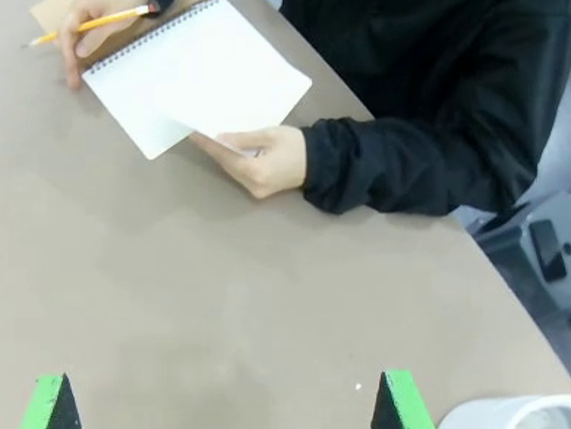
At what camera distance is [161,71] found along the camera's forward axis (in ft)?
1.974

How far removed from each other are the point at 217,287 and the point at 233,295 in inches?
0.70

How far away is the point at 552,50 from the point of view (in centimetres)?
49.0

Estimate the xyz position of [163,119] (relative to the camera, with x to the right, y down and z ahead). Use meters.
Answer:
(-0.136, -0.108, 0.583)

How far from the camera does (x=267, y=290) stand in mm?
541

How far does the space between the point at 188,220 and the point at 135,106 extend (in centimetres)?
15.0

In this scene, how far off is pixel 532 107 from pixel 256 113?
305 millimetres

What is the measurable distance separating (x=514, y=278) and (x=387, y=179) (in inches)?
34.88

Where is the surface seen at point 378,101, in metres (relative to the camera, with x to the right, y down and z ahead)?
(0.121, -0.148, 0.683)

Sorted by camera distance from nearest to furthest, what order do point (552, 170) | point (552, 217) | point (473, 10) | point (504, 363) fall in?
1. point (473, 10)
2. point (504, 363)
3. point (552, 217)
4. point (552, 170)

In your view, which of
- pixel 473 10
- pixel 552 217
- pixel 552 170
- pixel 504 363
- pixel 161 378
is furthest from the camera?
pixel 552 170

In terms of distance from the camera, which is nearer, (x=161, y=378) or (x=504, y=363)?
(x=161, y=378)

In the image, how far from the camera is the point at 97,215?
21.03 inches

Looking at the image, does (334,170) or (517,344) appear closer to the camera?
(334,170)

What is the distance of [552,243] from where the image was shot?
1.198 meters

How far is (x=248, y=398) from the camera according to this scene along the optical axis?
501 mm

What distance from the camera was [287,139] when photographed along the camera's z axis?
1.754 ft

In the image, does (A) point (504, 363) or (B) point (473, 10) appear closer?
(B) point (473, 10)

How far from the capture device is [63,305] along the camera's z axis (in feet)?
1.633

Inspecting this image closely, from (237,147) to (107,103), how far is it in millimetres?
169

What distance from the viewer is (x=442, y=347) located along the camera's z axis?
556mm

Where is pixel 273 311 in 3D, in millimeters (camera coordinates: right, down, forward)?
(-12, 98, 535)

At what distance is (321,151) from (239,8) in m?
0.255
